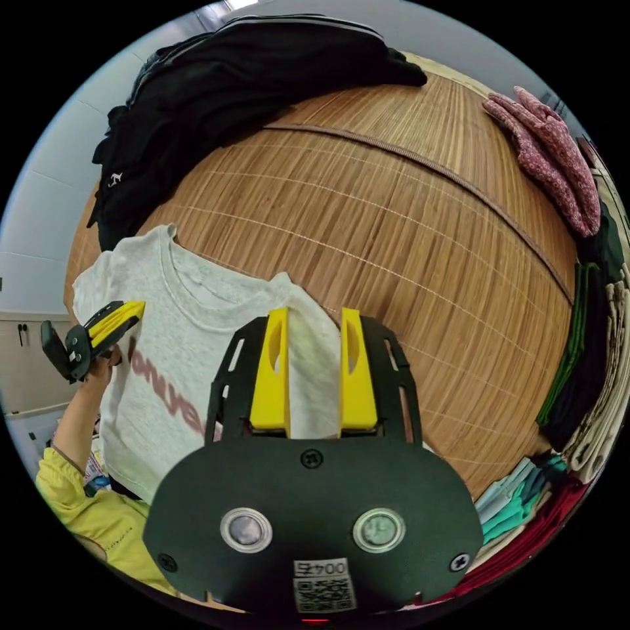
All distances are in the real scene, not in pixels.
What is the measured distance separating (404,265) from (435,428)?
188 millimetres

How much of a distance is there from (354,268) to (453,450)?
0.261 meters

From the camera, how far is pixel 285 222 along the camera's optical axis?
19.3 cm

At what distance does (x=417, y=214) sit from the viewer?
170 mm

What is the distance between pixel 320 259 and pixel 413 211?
0.124m

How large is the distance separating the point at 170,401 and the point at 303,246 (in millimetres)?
285

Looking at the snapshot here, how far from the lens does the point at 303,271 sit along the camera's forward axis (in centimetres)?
18.7

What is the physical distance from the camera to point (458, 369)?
0.162 meters

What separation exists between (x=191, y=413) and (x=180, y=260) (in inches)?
8.38

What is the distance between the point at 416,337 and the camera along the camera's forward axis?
17.0cm

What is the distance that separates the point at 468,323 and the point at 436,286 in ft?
0.192

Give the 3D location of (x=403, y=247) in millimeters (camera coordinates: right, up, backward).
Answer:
(96, 75, -172)

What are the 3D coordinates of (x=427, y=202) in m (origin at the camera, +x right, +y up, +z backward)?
(0.137, 0.139, -0.168)

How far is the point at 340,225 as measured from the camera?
0.183 metres

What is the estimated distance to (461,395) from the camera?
0.522ft

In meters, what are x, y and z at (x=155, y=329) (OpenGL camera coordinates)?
(-0.238, -0.017, -0.215)

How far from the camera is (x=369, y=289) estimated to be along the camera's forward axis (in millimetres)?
177

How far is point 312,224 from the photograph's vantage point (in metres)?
0.187
